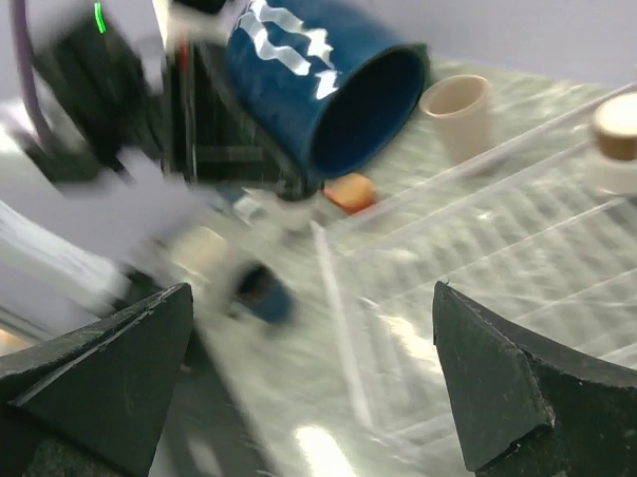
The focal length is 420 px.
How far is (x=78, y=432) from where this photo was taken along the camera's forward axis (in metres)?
0.082

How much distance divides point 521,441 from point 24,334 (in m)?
0.988

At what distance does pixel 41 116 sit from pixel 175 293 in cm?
29.8

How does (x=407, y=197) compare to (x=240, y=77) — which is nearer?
(x=240, y=77)

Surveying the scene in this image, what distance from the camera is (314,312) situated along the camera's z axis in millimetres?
596

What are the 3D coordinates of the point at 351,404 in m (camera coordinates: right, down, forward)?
(0.039, 0.196, 0.485)

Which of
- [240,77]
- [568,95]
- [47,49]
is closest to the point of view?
[240,77]

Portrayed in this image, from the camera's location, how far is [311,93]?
20.5 centimetres

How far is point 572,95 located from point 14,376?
2.480ft

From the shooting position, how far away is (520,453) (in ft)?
0.262

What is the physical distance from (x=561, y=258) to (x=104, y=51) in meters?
0.498

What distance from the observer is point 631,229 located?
46.0 centimetres

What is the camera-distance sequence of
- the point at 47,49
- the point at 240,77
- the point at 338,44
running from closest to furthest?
the point at 338,44 → the point at 240,77 → the point at 47,49

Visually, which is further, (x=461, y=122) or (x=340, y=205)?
(x=340, y=205)

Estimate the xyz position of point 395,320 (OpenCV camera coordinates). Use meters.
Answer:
(0.099, 0.105, 0.528)

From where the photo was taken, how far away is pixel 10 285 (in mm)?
799

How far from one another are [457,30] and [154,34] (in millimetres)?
565

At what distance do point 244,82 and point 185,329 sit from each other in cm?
15.4

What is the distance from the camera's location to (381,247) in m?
0.613

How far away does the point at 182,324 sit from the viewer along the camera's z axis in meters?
0.139

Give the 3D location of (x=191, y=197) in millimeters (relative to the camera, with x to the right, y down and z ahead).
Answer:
(-281, -90, 923)

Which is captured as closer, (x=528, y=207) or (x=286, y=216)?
(x=528, y=207)

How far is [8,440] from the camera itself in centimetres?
6.5
